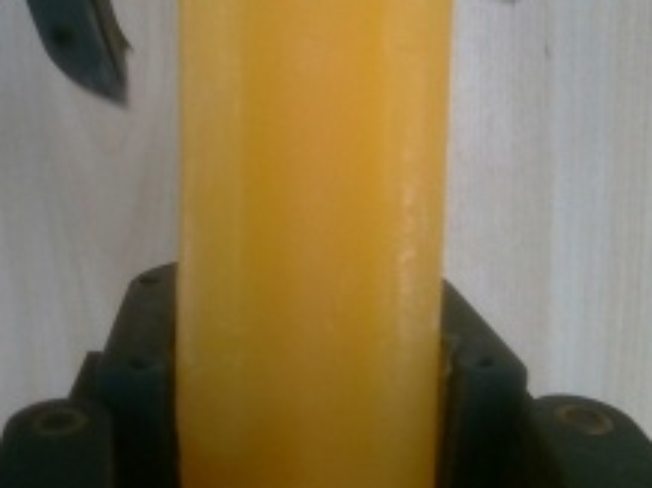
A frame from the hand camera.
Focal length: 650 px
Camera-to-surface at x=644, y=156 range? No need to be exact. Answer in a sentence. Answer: The depth of the surface at x=644, y=156 is 21 cm.
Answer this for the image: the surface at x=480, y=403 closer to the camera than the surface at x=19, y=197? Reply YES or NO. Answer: YES
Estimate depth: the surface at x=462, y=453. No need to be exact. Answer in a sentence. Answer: The surface at x=462, y=453 lies at roughly 7 cm from the camera.
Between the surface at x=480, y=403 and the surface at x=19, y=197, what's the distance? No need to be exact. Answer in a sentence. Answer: In the real scene, the surface at x=480, y=403 and the surface at x=19, y=197 are separated by 15 cm, point to point.
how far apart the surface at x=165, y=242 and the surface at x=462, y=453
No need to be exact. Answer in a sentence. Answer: The straight-line distance between the surface at x=165, y=242 and the surface at x=462, y=453 is 13 cm.
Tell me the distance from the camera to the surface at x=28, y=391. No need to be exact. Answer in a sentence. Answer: From the lens, the surface at x=28, y=391 is about 18 cm away.
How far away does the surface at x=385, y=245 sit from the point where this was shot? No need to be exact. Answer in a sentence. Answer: The estimated depth of the surface at x=385, y=245 from the camera is 7 cm.
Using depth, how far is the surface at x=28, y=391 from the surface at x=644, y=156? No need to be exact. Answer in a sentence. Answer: The distance separating the surface at x=28, y=391 and the surface at x=644, y=156 is roughly 20 cm.
